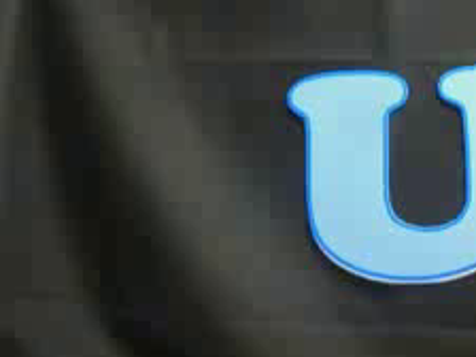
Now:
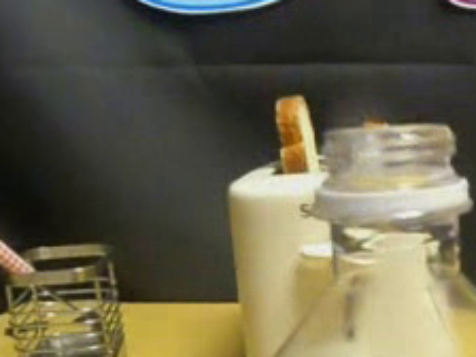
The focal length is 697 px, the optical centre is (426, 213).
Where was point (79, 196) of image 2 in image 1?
out of view
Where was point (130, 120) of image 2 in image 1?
out of view
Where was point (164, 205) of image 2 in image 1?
out of view
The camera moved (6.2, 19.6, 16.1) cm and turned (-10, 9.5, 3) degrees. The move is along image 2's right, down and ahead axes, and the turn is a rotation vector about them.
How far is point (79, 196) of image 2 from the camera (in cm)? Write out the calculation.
Same point in image 1: out of view, so can't triangulate
Depth by eye ≈ 67.8 cm
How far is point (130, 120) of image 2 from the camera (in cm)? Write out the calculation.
Same point in image 1: out of view, so can't triangulate
Depth by eye ≈ 68.1 cm
